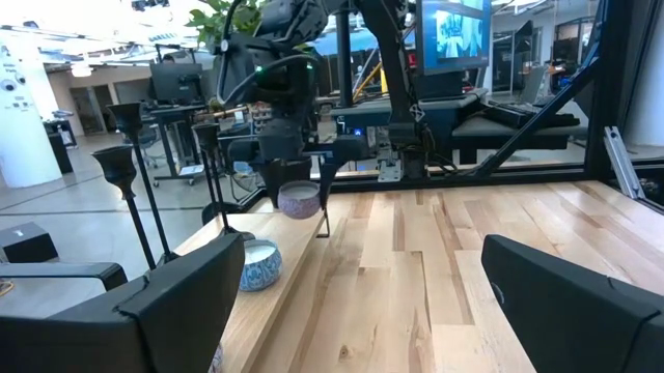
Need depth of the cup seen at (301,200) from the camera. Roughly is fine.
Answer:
45 cm.
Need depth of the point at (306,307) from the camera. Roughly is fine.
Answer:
39 cm.
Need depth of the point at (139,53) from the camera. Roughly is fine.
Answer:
385 cm.
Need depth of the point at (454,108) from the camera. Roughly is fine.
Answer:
86 cm.
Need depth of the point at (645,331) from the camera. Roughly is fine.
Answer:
6 cm.
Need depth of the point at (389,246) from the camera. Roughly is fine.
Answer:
49 cm.
